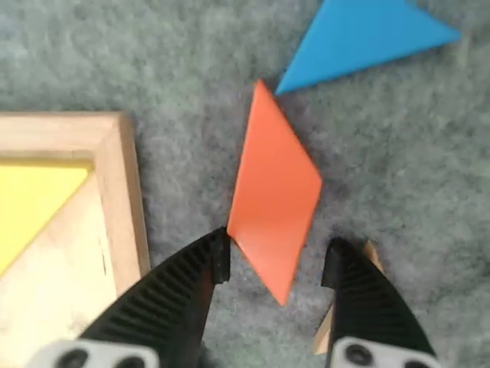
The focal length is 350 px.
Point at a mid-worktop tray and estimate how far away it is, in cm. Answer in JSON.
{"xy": [123, 191], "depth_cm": 10.8}
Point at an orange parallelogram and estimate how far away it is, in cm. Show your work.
Position in the image: (274, 191)
Opposite edges: (235, 185), (317, 201)
Size in the image = √((317 - 235)² + (201 - 185)²) = 84 px
Actual size ≈ 2.6 cm
Distance = focal length × actual size / size in the image = 350 × 2.6 / 84 = 10.8 cm
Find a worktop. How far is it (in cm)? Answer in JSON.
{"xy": [399, 154], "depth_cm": 10.8}
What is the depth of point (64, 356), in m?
0.071
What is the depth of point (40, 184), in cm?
10.9
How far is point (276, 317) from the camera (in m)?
0.132
